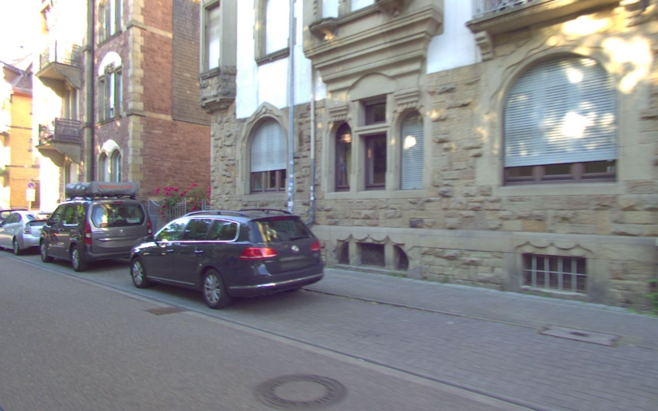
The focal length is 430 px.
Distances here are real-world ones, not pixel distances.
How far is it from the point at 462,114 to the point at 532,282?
3.18 meters

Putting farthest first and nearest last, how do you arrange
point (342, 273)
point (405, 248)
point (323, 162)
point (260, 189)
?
point (260, 189) > point (323, 162) > point (342, 273) > point (405, 248)

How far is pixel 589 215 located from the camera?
21.6 feet

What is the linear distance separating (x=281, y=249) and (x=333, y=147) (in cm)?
445

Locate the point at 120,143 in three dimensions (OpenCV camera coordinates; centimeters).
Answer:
(-884, -255, 1854)

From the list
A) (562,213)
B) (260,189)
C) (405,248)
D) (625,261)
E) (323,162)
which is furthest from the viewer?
(260,189)

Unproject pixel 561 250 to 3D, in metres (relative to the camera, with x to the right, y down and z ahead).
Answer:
(3.71, 0.69, 6.77)

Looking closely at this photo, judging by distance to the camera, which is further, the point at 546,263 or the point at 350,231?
the point at 350,231

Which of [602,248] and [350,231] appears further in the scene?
[350,231]

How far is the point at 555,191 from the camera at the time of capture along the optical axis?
6909 millimetres

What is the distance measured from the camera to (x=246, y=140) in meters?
12.6

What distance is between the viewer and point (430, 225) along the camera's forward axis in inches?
331

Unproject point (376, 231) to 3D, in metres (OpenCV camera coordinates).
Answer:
(1.04, 0.54, 9.28)

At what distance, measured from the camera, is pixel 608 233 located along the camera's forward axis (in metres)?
6.40

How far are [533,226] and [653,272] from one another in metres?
1.74

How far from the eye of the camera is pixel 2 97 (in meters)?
38.2

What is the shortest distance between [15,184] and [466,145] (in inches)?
1686

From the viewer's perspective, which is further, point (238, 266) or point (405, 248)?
point (405, 248)

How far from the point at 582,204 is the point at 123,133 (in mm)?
17252

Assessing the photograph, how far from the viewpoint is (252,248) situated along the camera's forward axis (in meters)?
6.29

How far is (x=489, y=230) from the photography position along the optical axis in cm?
760

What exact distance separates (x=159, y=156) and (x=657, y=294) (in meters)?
17.5

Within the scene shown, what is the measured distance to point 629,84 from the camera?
20.5ft
